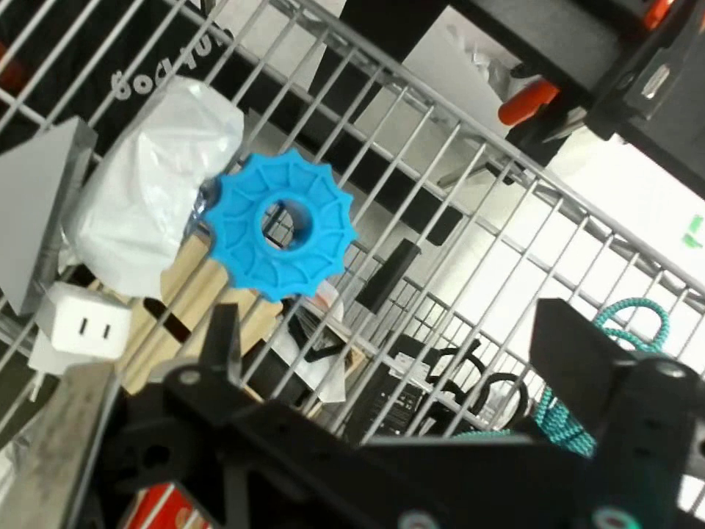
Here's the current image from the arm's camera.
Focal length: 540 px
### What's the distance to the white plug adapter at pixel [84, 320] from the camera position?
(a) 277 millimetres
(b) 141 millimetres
(a)

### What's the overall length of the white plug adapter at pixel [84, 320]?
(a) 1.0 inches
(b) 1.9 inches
(b)

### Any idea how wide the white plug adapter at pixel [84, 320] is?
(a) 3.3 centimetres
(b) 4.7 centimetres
(a)

